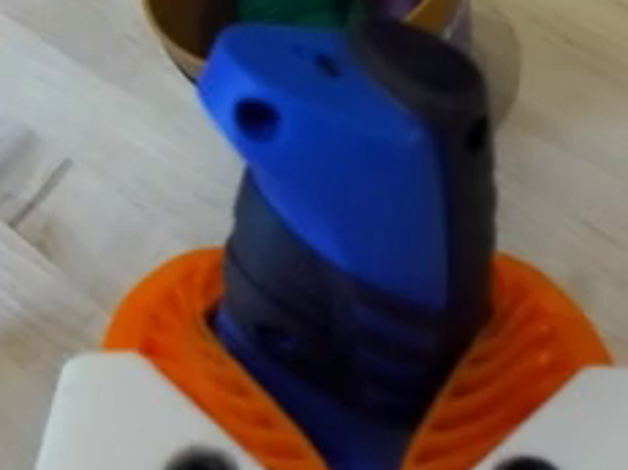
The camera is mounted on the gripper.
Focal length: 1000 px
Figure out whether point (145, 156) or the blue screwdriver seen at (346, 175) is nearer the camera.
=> The blue screwdriver seen at (346, 175) sits closer.
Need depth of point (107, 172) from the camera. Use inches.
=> It's 19.7 in away.
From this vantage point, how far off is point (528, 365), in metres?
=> 0.144 m or so.
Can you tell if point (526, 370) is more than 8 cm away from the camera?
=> Yes.
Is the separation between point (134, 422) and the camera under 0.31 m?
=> Yes.
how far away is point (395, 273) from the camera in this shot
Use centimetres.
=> 14.6 cm.
